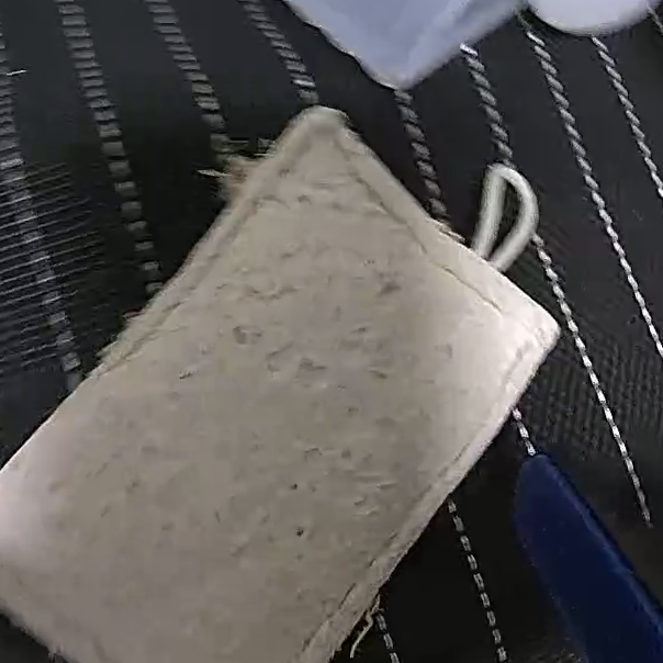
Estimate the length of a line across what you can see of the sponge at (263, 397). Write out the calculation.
True size ≈ 5.9 cm
Endpoints: (146, 306), (427, 525)
Size in the image = √((427 − 146)² + (525 − 306)²) = 356 px
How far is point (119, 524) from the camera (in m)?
0.098
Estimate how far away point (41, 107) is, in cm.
14.0
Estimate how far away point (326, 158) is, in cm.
11.7
